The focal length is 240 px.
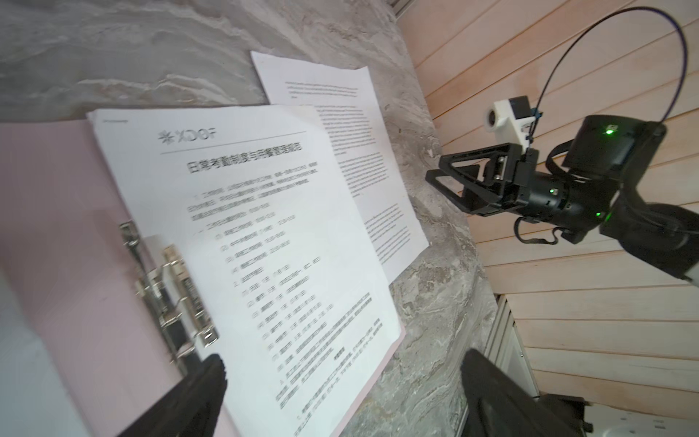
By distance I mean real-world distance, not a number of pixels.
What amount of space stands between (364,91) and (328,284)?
0.985 feet

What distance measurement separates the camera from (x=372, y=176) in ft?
1.203

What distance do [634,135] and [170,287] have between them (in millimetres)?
466

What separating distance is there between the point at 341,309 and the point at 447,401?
0.254 metres

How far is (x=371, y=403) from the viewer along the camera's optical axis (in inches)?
10.92

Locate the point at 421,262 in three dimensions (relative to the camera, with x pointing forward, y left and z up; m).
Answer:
(0.408, -0.130, -0.059)

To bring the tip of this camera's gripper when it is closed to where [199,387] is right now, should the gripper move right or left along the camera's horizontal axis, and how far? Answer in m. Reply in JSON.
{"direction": "left", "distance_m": 0.045}

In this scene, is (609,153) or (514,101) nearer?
(609,153)

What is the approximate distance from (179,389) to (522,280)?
2.419 feet

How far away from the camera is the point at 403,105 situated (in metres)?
0.486

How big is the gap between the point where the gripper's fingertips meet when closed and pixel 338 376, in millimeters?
183

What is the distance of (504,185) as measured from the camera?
0.286 metres

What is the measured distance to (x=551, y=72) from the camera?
47.2 cm

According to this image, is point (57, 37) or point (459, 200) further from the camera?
point (459, 200)

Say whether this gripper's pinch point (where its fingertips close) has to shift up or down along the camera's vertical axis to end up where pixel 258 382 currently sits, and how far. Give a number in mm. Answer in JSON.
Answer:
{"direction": "down", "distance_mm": 69}

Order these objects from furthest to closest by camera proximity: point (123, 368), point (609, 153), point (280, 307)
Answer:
point (609, 153), point (280, 307), point (123, 368)

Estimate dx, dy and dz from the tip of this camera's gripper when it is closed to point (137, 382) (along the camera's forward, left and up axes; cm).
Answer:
(5.9, 12.8, -4.1)

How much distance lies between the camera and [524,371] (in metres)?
0.609

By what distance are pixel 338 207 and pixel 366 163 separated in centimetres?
10.0

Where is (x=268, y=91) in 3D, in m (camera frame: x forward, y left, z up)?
(0.270, 0.082, 0.137)

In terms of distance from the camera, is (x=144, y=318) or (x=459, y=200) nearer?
(x=144, y=318)

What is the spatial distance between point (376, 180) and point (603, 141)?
10.35 inches

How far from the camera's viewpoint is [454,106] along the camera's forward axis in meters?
0.592

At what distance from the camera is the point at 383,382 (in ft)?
0.975

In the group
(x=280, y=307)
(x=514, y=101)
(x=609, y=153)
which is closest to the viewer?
(x=280, y=307)

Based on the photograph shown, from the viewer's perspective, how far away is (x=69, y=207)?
0.149 meters

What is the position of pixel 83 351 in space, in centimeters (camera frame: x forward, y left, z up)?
(14.1, 15.0, -6.8)
